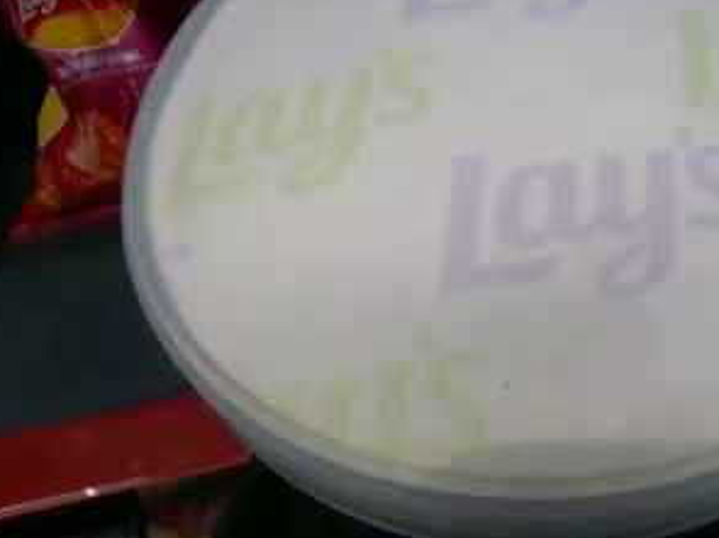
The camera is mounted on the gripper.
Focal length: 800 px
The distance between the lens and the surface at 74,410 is 15.3 in.
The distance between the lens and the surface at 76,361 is 16.4 in.
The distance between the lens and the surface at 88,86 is 19.3 in.
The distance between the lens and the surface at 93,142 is 19.5 in.
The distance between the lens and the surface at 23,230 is 20.7 in.
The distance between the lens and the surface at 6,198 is 22.1 in.
